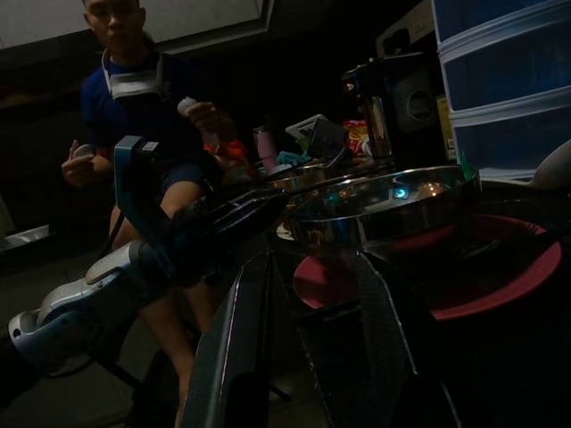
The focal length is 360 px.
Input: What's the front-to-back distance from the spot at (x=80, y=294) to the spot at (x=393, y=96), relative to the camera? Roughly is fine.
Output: About 492 mm.
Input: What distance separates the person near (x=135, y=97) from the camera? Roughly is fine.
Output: About 1187 mm.
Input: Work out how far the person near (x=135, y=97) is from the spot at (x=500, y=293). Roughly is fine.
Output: About 1226 mm.
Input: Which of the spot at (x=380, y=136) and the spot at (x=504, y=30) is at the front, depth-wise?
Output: The spot at (x=504, y=30).
